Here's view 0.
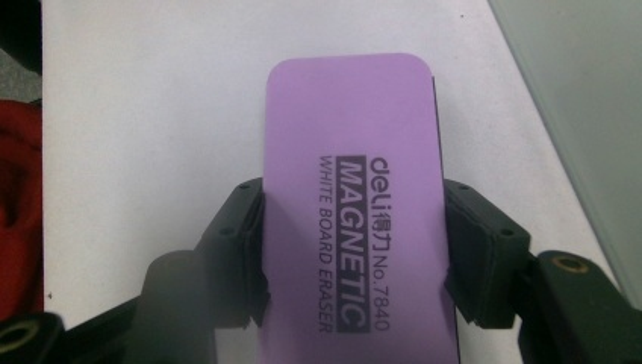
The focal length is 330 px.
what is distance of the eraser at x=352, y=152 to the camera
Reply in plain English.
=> The eraser at x=352, y=152 lies at roughly 0.080 m from the camera.
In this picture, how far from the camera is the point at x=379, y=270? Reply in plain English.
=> The point at x=379, y=270 sits 0.073 m from the camera.
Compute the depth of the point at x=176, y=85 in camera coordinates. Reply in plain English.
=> By my estimate, the point at x=176, y=85 is 0.136 m from the camera.
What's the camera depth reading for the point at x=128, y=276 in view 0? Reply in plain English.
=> From the lens, the point at x=128, y=276 in view 0 is about 0.117 m away.
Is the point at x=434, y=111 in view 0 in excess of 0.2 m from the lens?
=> no
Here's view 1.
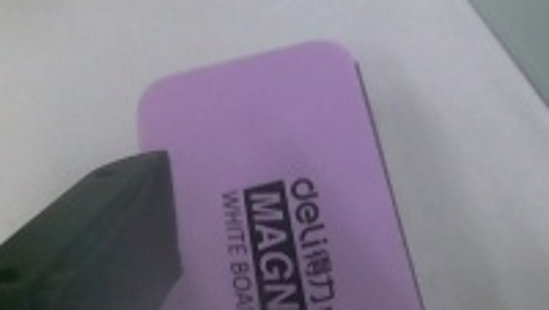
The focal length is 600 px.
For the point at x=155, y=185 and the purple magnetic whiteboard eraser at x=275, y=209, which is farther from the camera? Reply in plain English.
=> Comparing the point at x=155, y=185 with the purple magnetic whiteboard eraser at x=275, y=209, the object at greater depth is the purple magnetic whiteboard eraser at x=275, y=209.
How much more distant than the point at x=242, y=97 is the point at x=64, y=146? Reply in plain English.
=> With the point at x=242, y=97 set to zero depth, the point at x=64, y=146 sits at 0.038 m.
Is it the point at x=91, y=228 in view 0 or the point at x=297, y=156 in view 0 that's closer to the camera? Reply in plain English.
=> Comparing the point at x=91, y=228 in view 0 with the point at x=297, y=156 in view 0, the nearer to the camera is the point at x=297, y=156 in view 0.
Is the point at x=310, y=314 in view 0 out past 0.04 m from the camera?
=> yes
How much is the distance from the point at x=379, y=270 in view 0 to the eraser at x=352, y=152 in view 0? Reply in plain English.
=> The estimated distance from the eraser at x=352, y=152 in view 0 to the point at x=379, y=270 in view 0 is 0.028 m.
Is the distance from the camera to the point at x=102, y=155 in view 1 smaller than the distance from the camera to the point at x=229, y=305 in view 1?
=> no
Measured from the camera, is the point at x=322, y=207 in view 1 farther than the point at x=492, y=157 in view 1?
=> no
